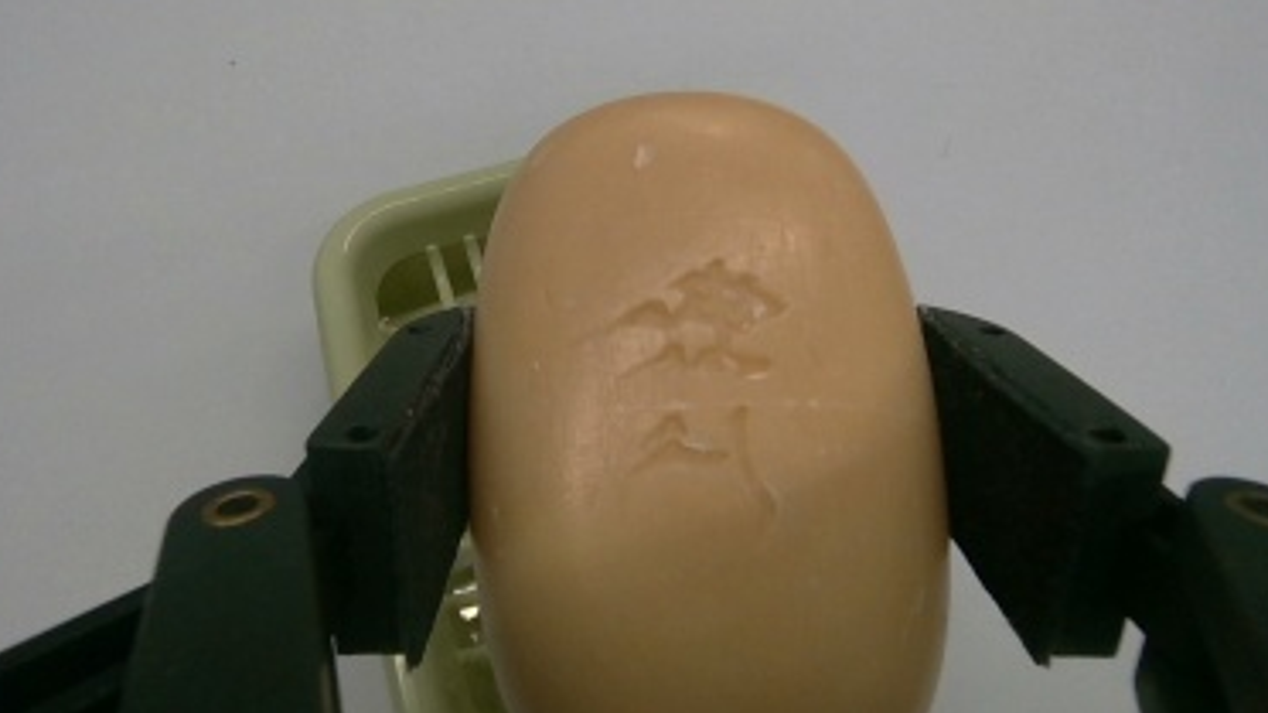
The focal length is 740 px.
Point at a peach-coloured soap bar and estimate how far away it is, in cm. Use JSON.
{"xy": [710, 527], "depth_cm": 7.1}
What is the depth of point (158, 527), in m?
0.157
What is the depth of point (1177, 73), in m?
0.231
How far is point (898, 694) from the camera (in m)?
0.074
